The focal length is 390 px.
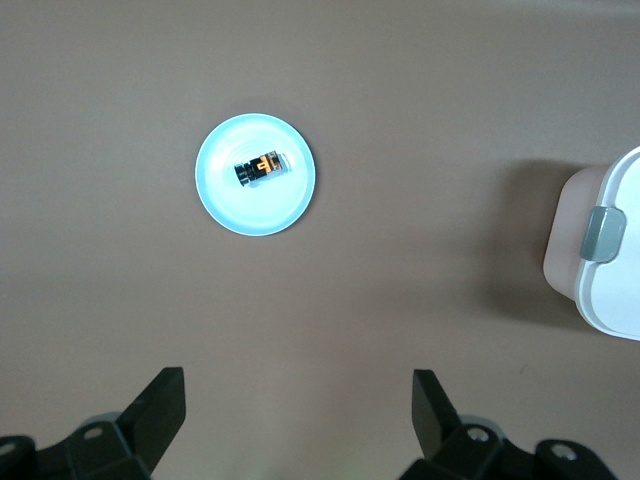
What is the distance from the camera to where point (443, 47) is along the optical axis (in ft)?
1.877

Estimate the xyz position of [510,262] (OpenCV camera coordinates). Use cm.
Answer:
(29.8, 2.9, 61.4)

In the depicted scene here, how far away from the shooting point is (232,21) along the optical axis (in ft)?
1.894

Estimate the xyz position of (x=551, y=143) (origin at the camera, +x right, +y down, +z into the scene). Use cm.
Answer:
(34.8, -15.4, 58.6)

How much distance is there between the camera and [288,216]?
606 millimetres

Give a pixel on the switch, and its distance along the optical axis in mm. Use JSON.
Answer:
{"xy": [262, 168], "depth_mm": 576}

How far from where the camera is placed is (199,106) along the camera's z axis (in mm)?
597

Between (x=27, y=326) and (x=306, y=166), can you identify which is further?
(x=27, y=326)

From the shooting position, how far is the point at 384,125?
591 mm

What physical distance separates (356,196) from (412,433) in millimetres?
416

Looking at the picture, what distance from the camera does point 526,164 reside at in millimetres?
592

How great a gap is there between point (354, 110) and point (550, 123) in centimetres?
29.7

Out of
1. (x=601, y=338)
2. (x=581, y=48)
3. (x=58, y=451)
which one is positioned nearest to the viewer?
(x=58, y=451)

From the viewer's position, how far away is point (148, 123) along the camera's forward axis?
60.4cm

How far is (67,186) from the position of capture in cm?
62.2

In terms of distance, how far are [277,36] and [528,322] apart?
0.598m

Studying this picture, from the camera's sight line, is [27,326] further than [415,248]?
Yes

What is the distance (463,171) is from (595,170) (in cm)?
17.1

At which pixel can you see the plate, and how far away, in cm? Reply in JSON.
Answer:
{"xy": [221, 200], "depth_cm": 61.0}
